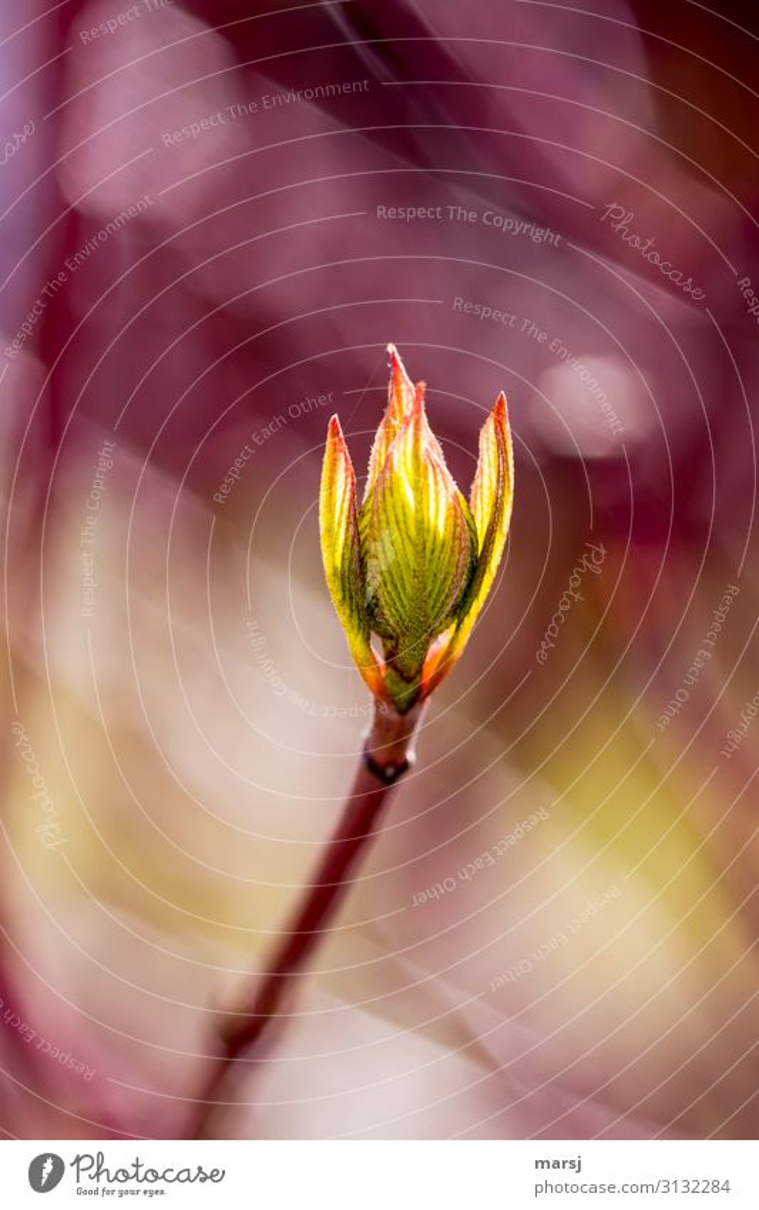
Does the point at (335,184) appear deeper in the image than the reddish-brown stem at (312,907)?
yes

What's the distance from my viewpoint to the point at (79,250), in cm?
10.0 cm

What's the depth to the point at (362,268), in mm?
104 mm

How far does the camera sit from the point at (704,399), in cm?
10.4 cm

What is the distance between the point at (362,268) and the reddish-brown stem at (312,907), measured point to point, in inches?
1.9 in

